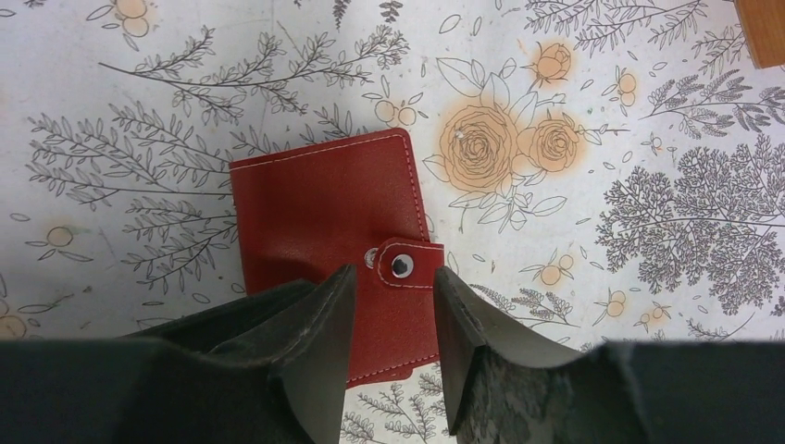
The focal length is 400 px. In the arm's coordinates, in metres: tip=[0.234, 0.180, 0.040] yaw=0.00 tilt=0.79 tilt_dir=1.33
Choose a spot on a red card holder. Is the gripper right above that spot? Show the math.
Red card holder: at (328, 199)
Spot straight below the gripper: (387, 268)
Offset right in the picture ≈ -0.022 m
Offset up in the picture ≈ 0.027 m
Picture right, in the arm's axes = (cos(yaw), sin(yaw)) = (cos(0.00), sin(0.00)) = (1.000, 0.000)
Picture up, in the arm's axes = (-sin(yaw), cos(yaw)) = (0.000, 1.000)
Move = offset right × picture right + offset up × picture up = -0.022 × (1.000, 0.000) + 0.027 × (0.000, 1.000) = (-0.022, 0.027) m
Goal = tip + move = (0.234, 0.180) + (-0.022, 0.027) = (0.212, 0.207) m
Distance to move = √((-0.022)² + 0.027²) = 0.035 m
Lined up (within 0.02 m)? 0.035 ≥ 0.02, so no
